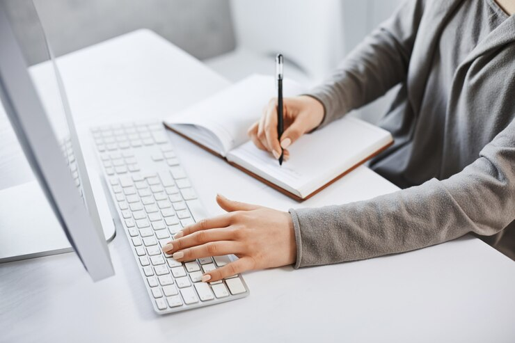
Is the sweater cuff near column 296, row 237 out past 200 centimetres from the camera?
no

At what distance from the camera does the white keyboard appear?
about 109.5 centimetres

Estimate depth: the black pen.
about 118.0 centimetres

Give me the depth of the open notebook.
about 118.1 centimetres

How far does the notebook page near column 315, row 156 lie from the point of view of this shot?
about 117.6 centimetres

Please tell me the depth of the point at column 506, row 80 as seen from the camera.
about 113.8 centimetres

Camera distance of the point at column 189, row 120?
about 124.4 centimetres

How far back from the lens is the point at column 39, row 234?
about 107.4 centimetres

